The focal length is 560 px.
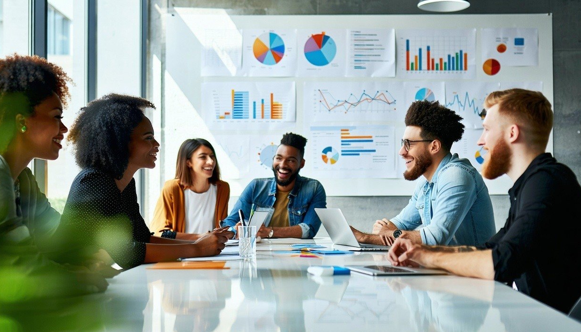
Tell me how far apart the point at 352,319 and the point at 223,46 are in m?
4.41

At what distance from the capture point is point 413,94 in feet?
17.1

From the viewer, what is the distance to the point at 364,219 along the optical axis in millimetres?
5260

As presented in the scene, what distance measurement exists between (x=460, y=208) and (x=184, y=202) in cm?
221

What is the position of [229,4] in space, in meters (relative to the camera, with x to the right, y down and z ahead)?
(-0.57, -1.52, 5.26)

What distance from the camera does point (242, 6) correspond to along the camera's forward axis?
5268mm

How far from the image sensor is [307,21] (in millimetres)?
5230

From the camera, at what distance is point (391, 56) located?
522 centimetres

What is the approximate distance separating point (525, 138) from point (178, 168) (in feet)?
9.57

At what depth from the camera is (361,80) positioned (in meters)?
5.23

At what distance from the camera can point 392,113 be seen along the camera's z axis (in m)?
5.21

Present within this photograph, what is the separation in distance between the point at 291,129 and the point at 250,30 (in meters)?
1.00

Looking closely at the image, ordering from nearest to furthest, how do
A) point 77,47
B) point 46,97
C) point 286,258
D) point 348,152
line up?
1. point 46,97
2. point 286,258
3. point 77,47
4. point 348,152

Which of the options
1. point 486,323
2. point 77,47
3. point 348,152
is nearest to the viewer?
point 486,323

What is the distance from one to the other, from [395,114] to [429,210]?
2.26m

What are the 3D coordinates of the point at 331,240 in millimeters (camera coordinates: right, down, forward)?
(240, 432, 3277)

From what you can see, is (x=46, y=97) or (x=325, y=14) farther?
(x=325, y=14)

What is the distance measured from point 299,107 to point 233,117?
24.2 inches

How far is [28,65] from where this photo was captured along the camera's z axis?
179cm

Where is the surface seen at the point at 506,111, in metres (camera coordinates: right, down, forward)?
(0.76, -0.19, 1.99)

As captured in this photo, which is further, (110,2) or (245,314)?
(110,2)

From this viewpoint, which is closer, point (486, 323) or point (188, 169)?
point (486, 323)

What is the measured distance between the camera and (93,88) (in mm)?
4153
